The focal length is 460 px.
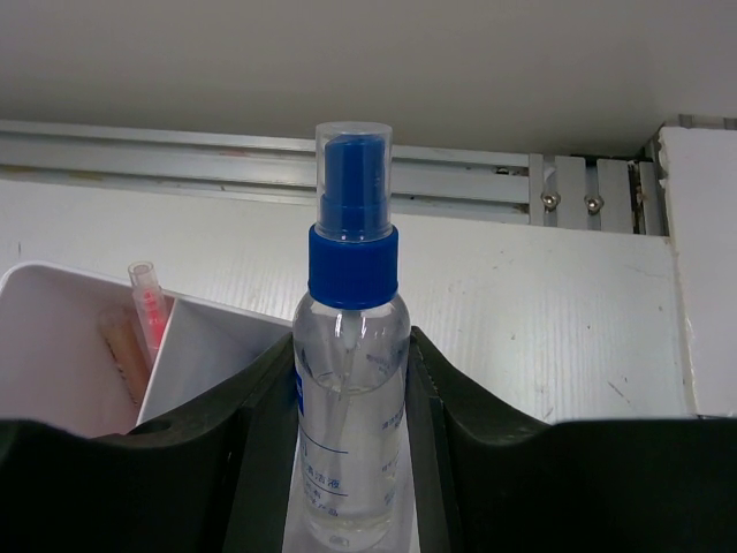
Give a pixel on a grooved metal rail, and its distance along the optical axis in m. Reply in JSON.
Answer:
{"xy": [229, 154], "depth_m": 0.343}

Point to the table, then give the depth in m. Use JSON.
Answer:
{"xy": [552, 311], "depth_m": 0.274}

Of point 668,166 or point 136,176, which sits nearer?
point 668,166

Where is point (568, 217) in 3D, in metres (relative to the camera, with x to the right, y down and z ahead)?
(0.136, -0.043, 0.312)

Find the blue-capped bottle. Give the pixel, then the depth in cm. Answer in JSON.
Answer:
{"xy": [355, 277], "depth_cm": 11.1}

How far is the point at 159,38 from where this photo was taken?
28.2cm

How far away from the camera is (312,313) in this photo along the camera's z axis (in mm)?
118

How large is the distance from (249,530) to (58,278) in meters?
0.12

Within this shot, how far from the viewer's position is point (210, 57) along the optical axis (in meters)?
0.29

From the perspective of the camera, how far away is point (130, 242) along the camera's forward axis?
11.84 inches

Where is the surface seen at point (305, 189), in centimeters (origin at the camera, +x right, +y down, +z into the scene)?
(-4.7, -6.5, 33.1)

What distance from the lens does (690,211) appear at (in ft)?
0.96

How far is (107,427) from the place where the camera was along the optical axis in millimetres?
196

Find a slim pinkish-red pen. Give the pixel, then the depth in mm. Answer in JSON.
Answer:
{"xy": [147, 311], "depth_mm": 157}

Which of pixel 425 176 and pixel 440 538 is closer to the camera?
pixel 440 538

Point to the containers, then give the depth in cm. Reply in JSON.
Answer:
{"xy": [69, 346], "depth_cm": 17.2}

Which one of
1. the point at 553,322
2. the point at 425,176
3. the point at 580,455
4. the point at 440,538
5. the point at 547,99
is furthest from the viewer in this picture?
the point at 425,176

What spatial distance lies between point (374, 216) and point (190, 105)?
0.29m

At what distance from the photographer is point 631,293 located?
27.6 cm

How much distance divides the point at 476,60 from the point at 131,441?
0.28 metres

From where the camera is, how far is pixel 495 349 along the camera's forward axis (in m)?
0.27

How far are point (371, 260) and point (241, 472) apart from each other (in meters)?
0.06
